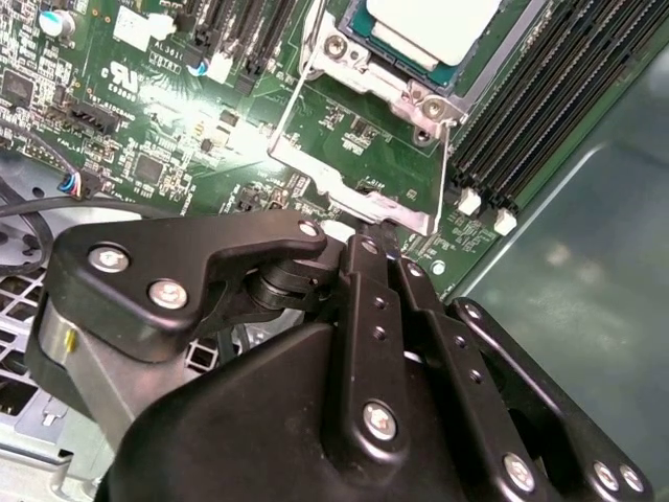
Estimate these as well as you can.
Please determine whether the spot at (308, 437) is closer to the camera than the spot at (280, 241). (yes/no) Answer: yes
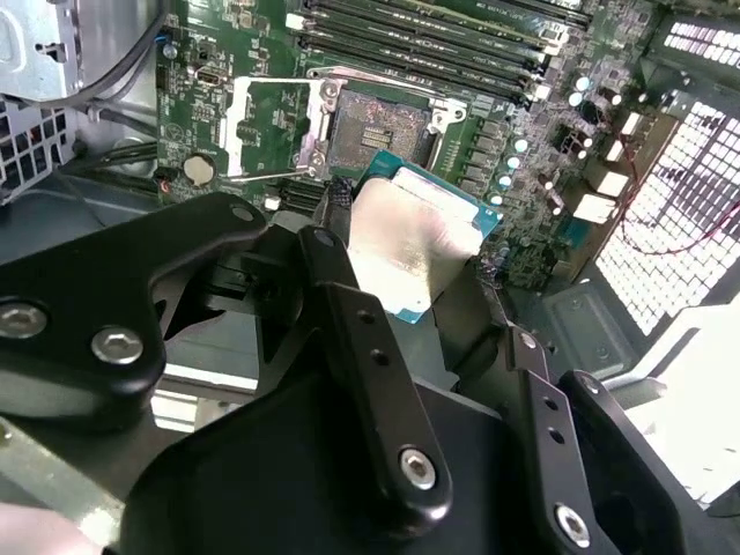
Please determine whether the spot at (559, 39) is closer to the camera than the spot at (226, 231). (yes/no) Answer: no
